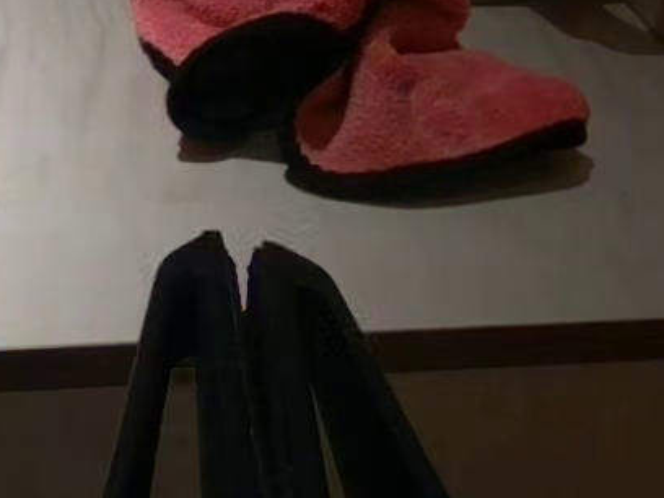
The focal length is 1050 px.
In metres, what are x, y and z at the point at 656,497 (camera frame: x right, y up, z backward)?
(0.125, -0.099, -0.431)

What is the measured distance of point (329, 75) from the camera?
391mm

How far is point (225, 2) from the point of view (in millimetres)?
445

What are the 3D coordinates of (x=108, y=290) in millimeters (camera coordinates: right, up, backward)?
(-74, -14, -336)

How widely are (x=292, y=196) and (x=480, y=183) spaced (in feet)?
0.242

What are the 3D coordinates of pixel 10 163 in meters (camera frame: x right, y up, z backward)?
(-0.120, 0.032, -0.378)

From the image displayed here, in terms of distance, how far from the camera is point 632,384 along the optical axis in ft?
1.249

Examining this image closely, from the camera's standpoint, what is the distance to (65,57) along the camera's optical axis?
439 mm

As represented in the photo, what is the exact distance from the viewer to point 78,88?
42.3 cm

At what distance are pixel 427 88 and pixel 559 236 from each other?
7.4 centimetres

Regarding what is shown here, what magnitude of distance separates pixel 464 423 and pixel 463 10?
170 millimetres

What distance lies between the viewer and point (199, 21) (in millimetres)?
453

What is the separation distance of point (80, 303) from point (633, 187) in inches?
8.61

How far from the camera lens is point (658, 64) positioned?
0.499 m

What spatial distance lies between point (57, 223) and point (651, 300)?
204 mm

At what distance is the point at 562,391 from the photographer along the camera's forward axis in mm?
376

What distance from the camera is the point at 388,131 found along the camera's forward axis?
1.284 ft
